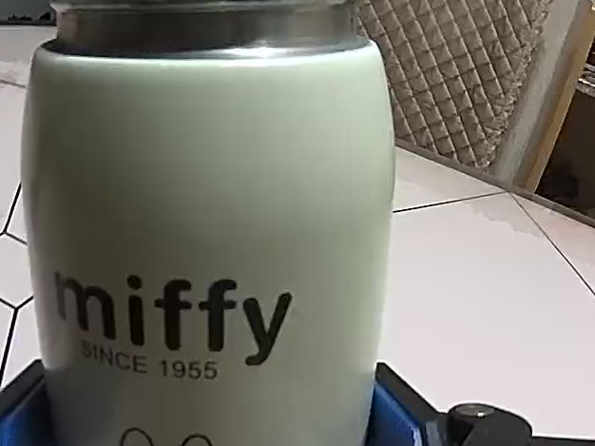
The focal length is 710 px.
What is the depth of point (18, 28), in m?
0.662
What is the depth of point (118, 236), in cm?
8.7
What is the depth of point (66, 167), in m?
0.089
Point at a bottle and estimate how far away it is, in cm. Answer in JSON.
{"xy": [211, 253], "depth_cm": 8.4}
